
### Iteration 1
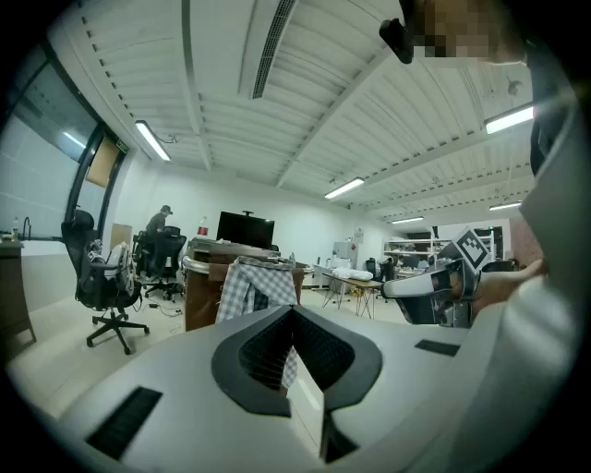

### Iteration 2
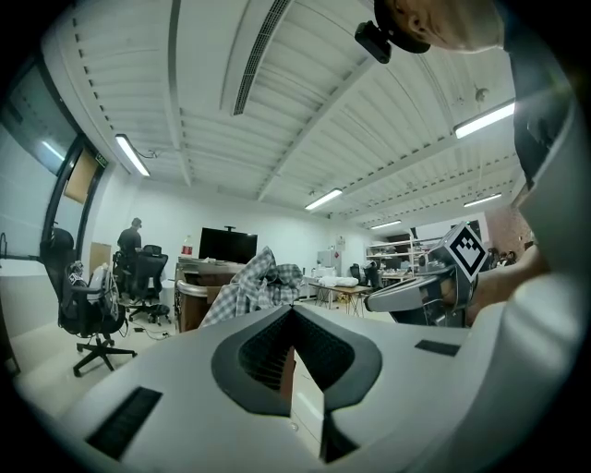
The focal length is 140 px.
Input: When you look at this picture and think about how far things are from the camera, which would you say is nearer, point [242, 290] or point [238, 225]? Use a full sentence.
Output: Between point [238, 225] and point [242, 290], the nearer to the camera turns out to be point [242, 290].
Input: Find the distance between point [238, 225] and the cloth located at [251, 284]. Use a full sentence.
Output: The actual distance between point [238, 225] and the cloth located at [251, 284] is close to 339 centimeters.
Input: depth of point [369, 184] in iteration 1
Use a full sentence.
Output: The photo places point [369, 184] in iteration 1 at a depth of 296 centimeters.
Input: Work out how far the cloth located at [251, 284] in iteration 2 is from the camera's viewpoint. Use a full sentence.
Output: The depth of the cloth located at [251, 284] in iteration 2 is 34 centimeters.
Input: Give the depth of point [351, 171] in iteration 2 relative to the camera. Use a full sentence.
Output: Relative to the camera, point [351, 171] in iteration 2 sits at a depth of 265 centimeters.
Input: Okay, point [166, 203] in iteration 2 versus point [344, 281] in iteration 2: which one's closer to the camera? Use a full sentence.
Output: Of point [166, 203] in iteration 2 and point [344, 281] in iteration 2, the shallower in depth is point [344, 281] in iteration 2.
